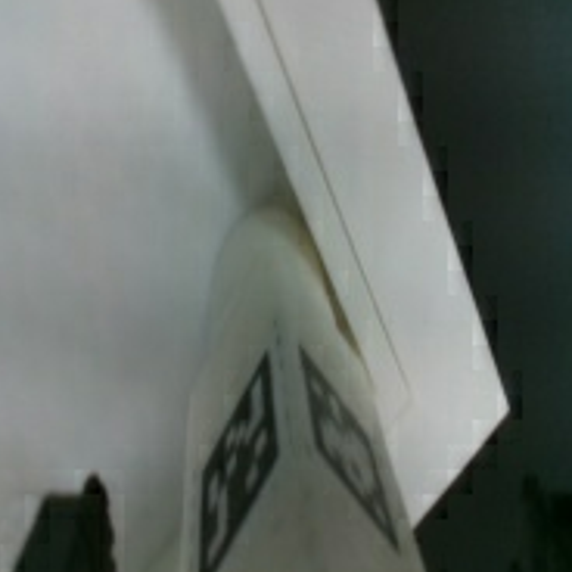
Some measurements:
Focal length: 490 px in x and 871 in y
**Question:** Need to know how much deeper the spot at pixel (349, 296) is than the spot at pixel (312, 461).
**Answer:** about 0.045 m

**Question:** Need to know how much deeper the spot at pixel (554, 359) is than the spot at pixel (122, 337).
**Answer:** about 0.023 m

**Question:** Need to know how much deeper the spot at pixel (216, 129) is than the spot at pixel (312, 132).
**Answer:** about 0.023 m

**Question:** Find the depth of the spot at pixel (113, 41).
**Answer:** about 0.125 m

